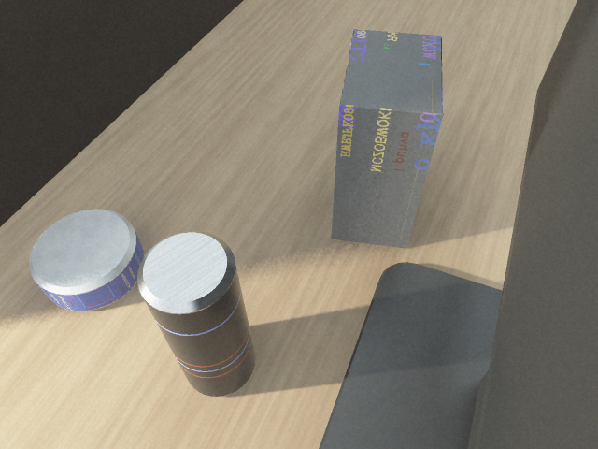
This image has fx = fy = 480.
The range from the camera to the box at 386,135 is 0.330 meters.
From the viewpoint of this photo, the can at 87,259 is 0.383 meters away.
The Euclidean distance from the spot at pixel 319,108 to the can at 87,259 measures 0.299 meters.
